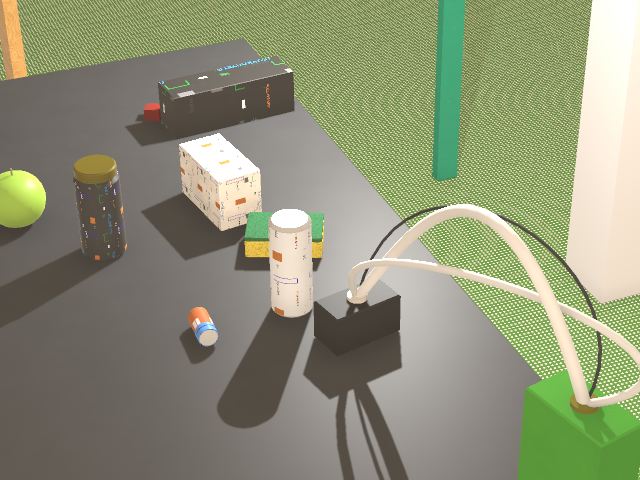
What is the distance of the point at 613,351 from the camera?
3.088 meters

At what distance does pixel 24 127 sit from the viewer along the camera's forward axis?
2135 millimetres

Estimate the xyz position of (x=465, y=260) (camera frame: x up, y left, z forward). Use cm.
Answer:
(-5.2, -37.3, 341.8)

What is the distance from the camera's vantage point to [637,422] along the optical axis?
128.0 cm

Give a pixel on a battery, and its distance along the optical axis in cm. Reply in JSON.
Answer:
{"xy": [203, 326], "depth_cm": 163.1}

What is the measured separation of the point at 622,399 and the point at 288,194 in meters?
0.793

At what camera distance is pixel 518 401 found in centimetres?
154.2

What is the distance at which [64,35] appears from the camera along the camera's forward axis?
15.253 feet

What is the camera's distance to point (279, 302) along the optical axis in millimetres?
1674

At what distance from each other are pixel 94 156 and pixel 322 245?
0.326m

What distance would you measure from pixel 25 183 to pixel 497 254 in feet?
5.971

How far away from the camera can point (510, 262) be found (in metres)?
3.407

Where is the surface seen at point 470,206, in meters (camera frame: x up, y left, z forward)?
(0.034, -0.155, 1.373)

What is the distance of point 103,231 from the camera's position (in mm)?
1772

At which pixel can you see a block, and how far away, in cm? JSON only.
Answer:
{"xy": [152, 112], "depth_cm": 213.9}

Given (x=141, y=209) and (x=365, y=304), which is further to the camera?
(x=141, y=209)

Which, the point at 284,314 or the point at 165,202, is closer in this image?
the point at 284,314

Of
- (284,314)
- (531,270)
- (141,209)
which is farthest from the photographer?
(141,209)

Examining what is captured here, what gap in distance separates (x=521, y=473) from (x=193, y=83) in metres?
0.956
